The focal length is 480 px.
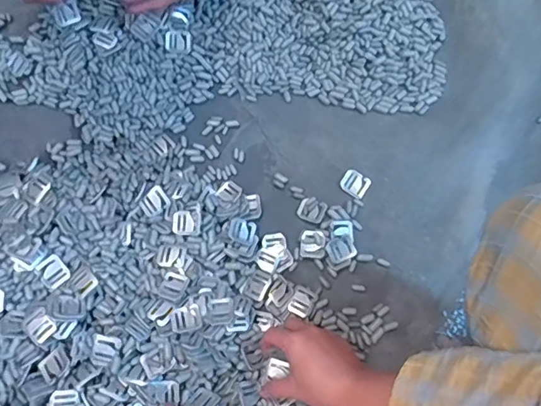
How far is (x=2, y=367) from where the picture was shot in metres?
0.545

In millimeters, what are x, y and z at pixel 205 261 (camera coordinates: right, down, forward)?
(-81, 73, 607)

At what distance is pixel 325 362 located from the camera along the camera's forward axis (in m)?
0.481

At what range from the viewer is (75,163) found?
645 millimetres

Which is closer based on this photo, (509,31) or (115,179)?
(115,179)

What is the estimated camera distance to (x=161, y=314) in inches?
22.25

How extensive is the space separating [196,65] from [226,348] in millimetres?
392

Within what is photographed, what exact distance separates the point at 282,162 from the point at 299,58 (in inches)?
6.42

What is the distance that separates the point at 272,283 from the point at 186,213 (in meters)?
0.140

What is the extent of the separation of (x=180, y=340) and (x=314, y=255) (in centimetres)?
19.3

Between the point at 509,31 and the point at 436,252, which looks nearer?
the point at 436,252

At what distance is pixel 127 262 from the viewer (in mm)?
602

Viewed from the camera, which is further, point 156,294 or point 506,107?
point 506,107

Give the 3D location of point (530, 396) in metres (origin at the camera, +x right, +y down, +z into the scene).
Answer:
(0.173, 0.128, 0.320)

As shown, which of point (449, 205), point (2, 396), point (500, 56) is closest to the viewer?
point (2, 396)

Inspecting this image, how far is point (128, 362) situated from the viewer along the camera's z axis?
1.784 feet

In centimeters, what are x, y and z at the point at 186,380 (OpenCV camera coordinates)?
(-9.6, 20.4, 55.5)

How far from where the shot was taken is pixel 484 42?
2.334 feet

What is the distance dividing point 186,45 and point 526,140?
485 mm

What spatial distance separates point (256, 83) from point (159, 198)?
0.221m

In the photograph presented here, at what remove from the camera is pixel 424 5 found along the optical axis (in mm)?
715

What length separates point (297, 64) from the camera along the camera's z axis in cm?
70.0

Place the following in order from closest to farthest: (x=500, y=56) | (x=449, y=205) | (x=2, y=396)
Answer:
(x=2, y=396)
(x=449, y=205)
(x=500, y=56)
